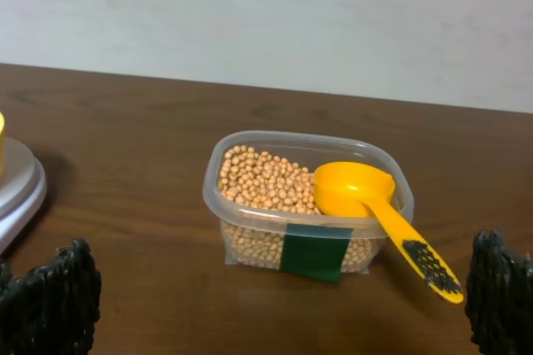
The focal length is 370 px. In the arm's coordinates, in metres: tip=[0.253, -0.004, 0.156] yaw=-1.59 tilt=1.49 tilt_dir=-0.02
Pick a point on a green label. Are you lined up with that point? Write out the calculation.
Green label: at (317, 253)
Where the gripper would land if it went straight down: below the picture
Error right in the picture: about 0.040 m
Error up in the picture: about 0.138 m
Picture right, in the arm's axes = (cos(yaw), sin(yaw)) = (cos(-1.59), sin(-1.59)) = (-0.019, -1.000)
Picture up, in the arm's axes = (-sin(yaw), cos(yaw)) = (1.000, -0.019)
Move = error right * picture right + error up * picture up = 0.040 * (-0.019, -1.000) + 0.138 * (1.000, -0.019) = (0.137, -0.043) m
New position = tip + move = (0.253, -0.004) + (0.137, -0.043) = (0.390, -0.047) m
Length of the move = sqrt(0.137^2 + (-0.043)^2) = 0.144 m
Lined up (within 0.02 m)? 0.144 >= 0.02, so no
